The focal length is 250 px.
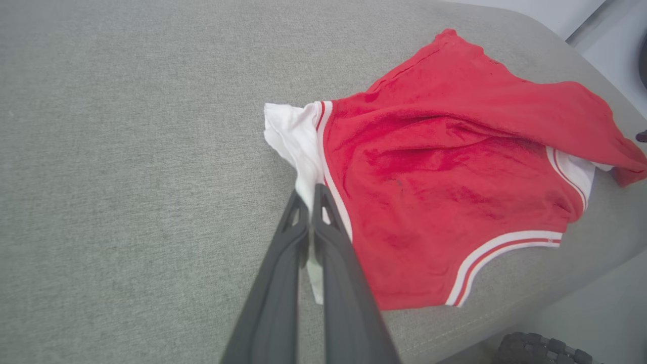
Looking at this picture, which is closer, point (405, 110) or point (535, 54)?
point (405, 110)

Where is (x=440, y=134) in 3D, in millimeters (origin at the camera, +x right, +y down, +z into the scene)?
(109, -37, 226)

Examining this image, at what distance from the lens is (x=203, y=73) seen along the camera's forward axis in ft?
0.790

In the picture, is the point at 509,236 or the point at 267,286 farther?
the point at 509,236

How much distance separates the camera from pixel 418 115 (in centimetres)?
22.7

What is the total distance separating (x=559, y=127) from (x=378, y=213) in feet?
0.759

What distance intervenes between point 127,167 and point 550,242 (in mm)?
374

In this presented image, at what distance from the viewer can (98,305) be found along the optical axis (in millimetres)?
147

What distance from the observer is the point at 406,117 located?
227 millimetres

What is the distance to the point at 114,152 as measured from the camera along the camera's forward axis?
0.613 feet

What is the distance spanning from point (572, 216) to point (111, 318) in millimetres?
395

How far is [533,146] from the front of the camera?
0.257 metres

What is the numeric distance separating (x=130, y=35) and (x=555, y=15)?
1.195 metres

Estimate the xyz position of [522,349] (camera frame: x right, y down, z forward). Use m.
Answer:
(0.341, 0.298, 0.397)

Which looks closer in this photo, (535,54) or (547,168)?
(547,168)

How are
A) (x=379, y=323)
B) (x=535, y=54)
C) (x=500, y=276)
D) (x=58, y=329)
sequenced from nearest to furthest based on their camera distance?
(x=379, y=323) → (x=58, y=329) → (x=500, y=276) → (x=535, y=54)

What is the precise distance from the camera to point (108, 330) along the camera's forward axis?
0.144 m

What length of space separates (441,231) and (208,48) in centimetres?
29.2

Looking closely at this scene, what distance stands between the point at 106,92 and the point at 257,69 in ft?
0.449

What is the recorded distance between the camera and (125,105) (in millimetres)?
208

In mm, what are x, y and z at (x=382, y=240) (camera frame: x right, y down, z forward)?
(46, 50, 186)

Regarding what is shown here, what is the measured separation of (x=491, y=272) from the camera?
0.211 m

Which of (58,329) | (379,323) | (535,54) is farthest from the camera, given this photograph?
(535,54)
